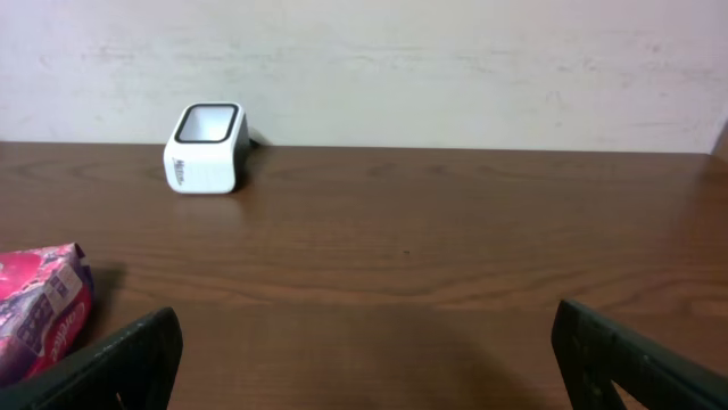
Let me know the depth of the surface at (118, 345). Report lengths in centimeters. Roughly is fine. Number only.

7

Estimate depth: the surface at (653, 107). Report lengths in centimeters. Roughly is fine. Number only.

56

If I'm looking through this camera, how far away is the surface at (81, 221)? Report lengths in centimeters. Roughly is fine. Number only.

43

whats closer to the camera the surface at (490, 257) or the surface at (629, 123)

surface at (490, 257)

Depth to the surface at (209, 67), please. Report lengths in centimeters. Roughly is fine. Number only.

55

